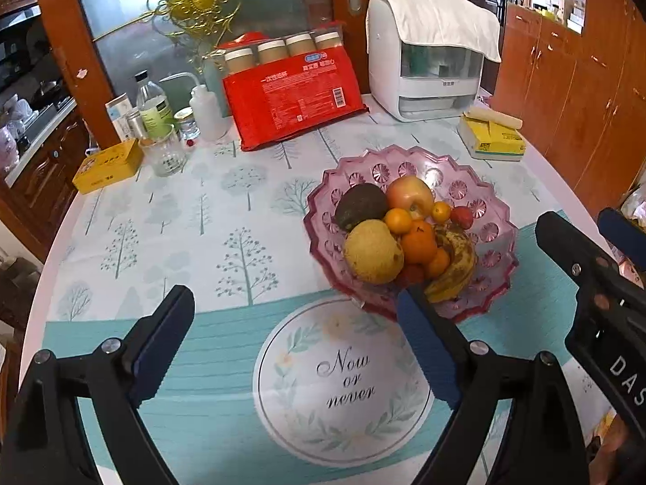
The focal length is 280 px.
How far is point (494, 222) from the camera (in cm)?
29.7
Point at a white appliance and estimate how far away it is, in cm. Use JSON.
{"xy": [428, 58], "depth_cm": 44.4}
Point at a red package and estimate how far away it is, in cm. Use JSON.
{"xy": [294, 98], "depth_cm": 50.4}
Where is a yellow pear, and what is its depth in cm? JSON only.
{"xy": [372, 252], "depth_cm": 26.9}
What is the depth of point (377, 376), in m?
0.25
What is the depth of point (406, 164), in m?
0.39
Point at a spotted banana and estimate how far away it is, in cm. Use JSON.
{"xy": [457, 264], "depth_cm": 26.9}
